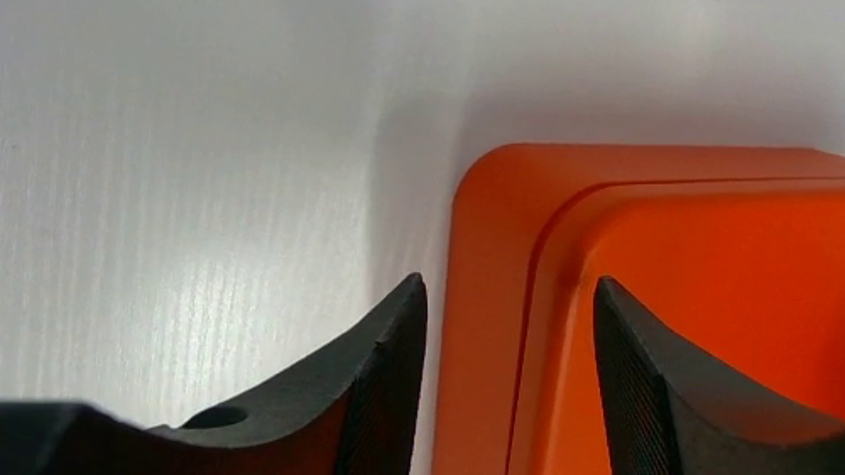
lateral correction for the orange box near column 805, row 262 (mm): right: 87
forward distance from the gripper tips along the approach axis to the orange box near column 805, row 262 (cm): 3.2
